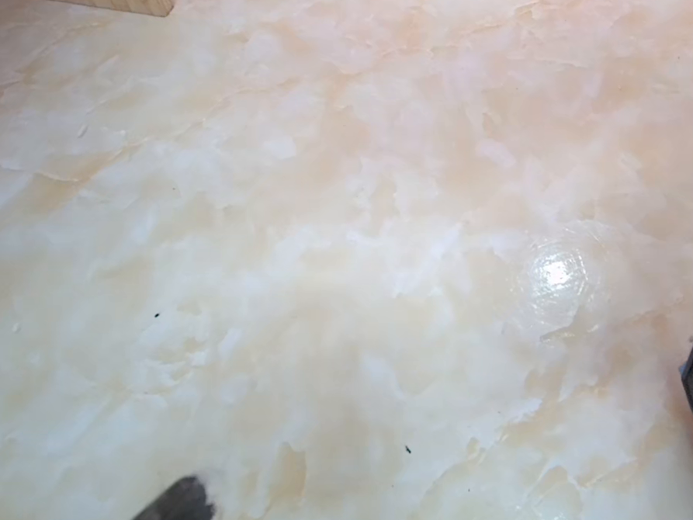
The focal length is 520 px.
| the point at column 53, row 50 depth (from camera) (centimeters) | 38.7 |
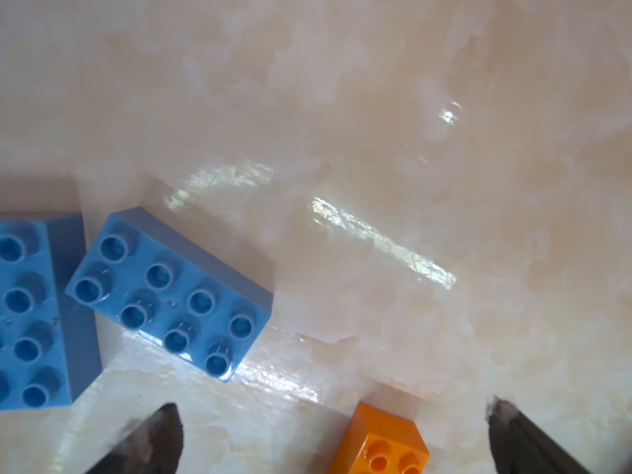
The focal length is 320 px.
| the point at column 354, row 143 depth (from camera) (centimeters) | 13.4 |
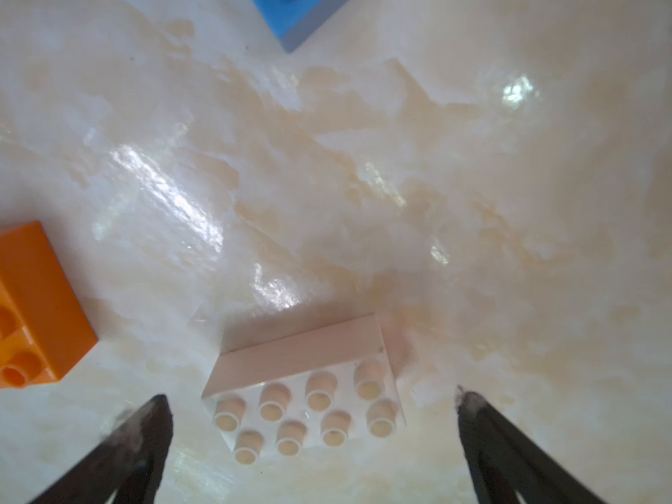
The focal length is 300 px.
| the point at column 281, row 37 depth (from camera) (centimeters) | 6.4 |
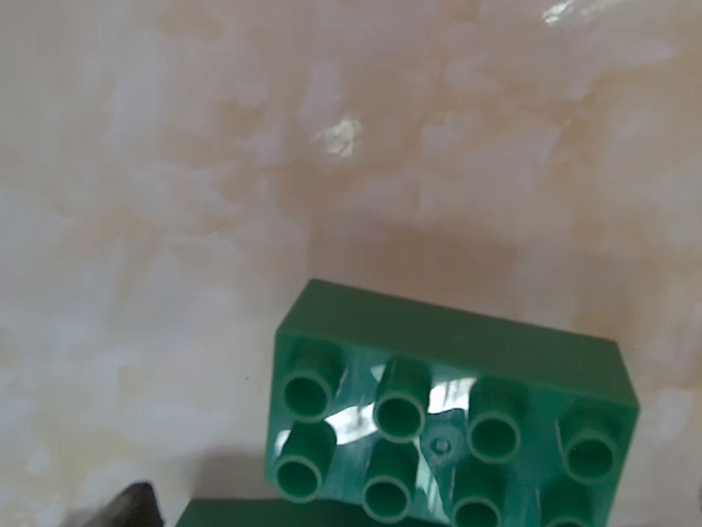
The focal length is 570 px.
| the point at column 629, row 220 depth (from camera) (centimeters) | 10.1 |
